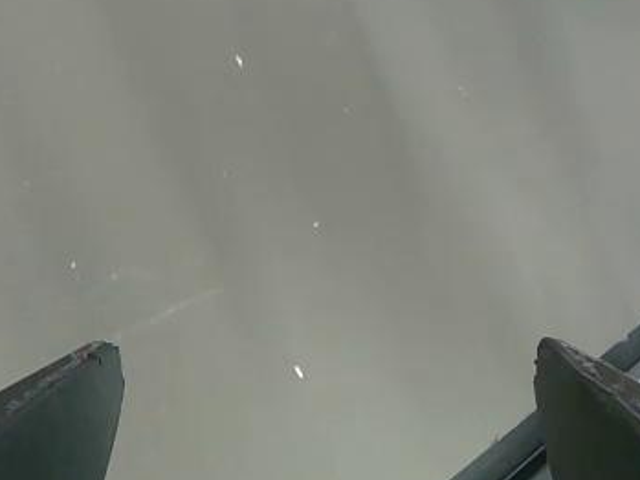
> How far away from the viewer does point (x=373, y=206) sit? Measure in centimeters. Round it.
47 centimeters or so.
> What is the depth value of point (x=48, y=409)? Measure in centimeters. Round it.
That's 11 centimeters.
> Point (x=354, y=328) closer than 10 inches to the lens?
no
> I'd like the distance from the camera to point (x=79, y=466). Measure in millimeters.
124 millimeters or so.
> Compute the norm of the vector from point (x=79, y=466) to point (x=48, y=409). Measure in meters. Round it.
It comes to 0.02 meters.
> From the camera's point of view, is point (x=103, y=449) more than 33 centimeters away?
no
